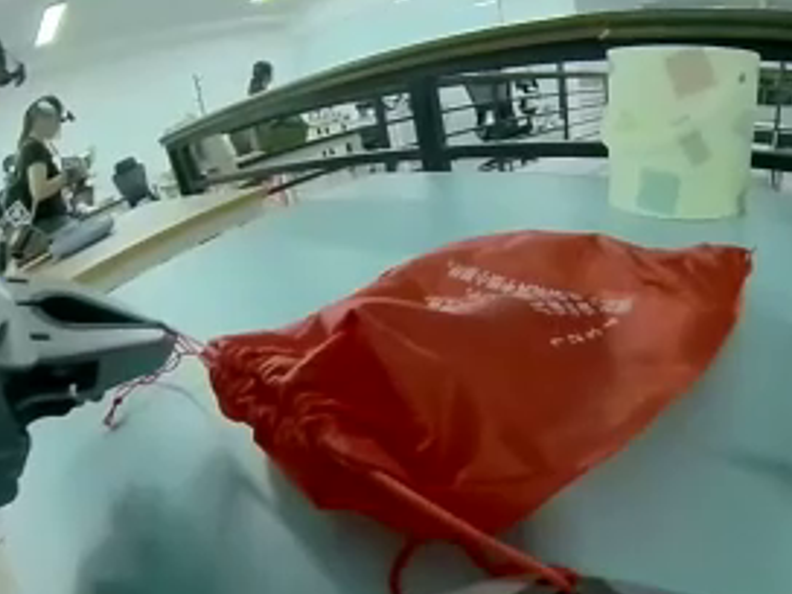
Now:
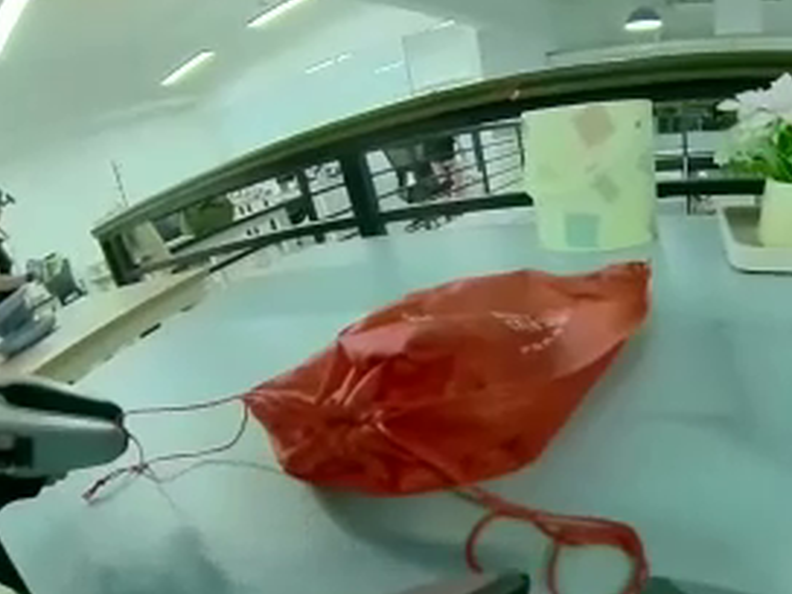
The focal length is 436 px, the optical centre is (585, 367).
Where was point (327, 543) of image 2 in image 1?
[294, 540]
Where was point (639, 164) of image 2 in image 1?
[735, 125]
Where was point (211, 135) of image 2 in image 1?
[295, 56]
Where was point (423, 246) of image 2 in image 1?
[487, 189]
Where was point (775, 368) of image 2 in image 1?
out of view
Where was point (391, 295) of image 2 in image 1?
[438, 238]
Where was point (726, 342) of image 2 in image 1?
out of view
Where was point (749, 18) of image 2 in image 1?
out of view
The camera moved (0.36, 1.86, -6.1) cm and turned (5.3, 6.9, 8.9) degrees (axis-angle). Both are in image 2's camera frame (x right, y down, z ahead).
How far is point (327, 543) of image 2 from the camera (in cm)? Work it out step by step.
In image 1: (294, 540)
Lens distortion: too large to triangulate
Depth ≈ 20.1 cm
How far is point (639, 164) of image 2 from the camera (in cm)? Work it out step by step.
In image 1: (735, 125)
Lens distortion: too large to triangulate
Depth ≈ 52.7 cm
